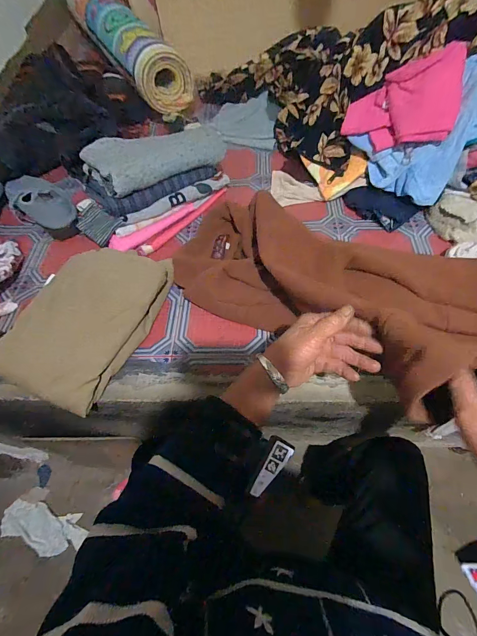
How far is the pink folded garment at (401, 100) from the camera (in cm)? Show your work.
Edges: (341, 131), (463, 75)
True size: about 26.4 cm
Size in pixels = sqrt((463 - 341)^2 + (131 - 75)^2) = 134 px
Focal length: about 310 px
Depth = focal length * true size / size in pixels = 310 * 26.4 / 134 = 61.1 cm
